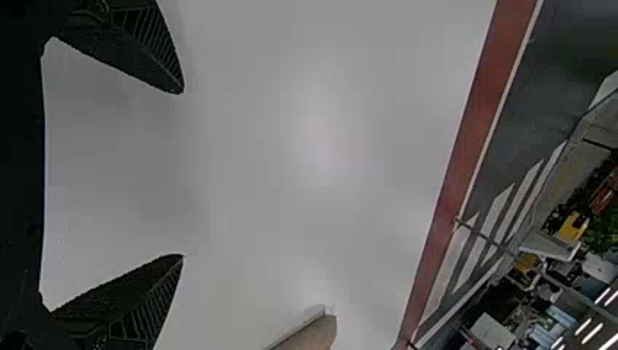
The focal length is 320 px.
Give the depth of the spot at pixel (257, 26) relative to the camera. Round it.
22 centimeters
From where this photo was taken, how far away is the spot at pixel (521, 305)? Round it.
833 centimeters
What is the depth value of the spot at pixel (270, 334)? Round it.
44 centimeters
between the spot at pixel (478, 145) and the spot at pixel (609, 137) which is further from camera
the spot at pixel (609, 137)
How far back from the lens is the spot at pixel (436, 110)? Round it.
43 centimeters
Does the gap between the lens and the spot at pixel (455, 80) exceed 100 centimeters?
nope
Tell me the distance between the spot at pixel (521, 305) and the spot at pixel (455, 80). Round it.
1027 centimeters
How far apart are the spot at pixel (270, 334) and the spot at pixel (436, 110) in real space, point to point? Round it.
38 centimeters
